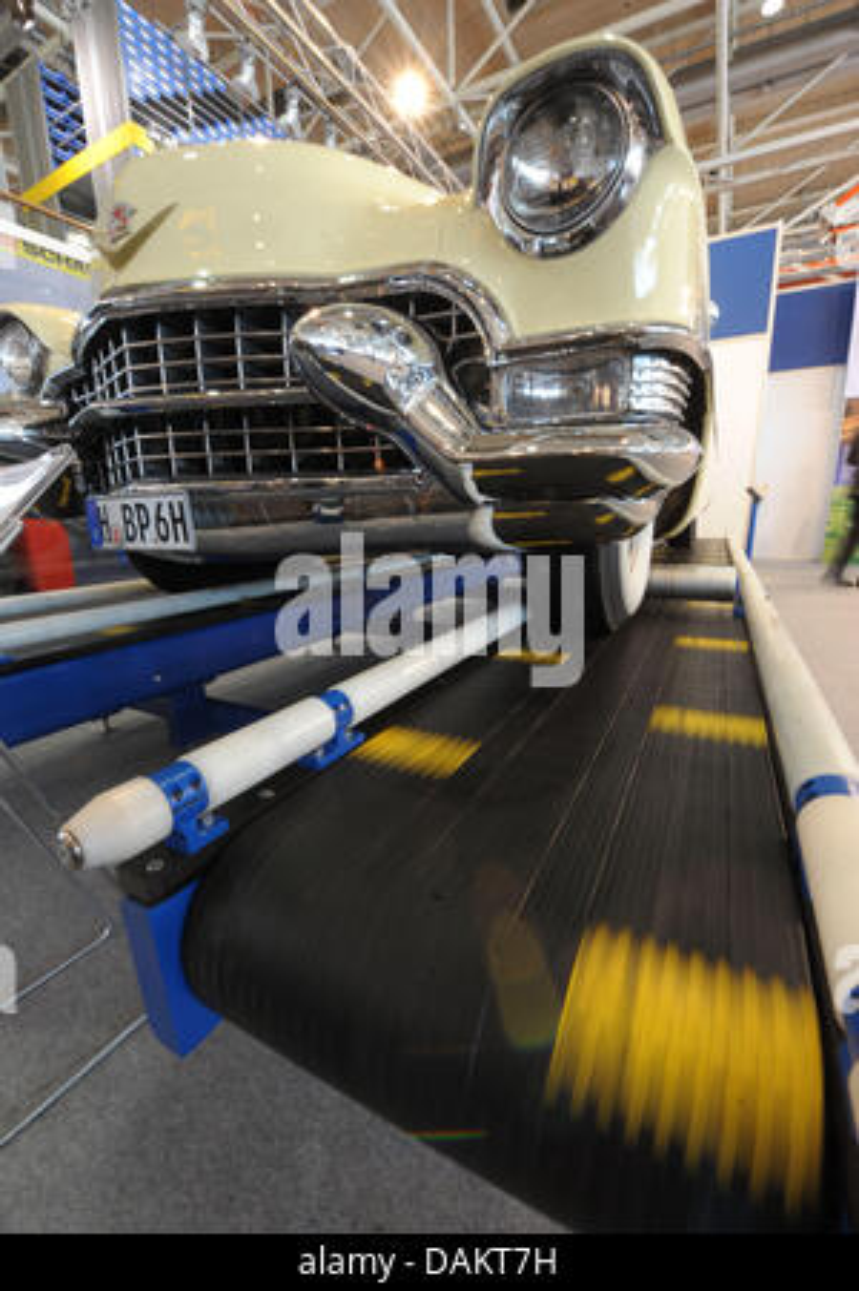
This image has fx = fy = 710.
**Question:** Give your best guess for how wide the white roller seen at (x=267, y=748) is. Give it in metres. Format: JSON
**Answer:** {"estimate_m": 0.08}

**Question:** What depth does the camera see the cream colored car seen at (x=408, y=342) at? Give it in metres. Format: JSON
**Answer:** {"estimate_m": 1.37}

**Question:** Depth of the white roller seen at (x=267, y=748) from the viewer? Give it in metres. Format: JSON
**Answer:** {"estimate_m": 1.15}

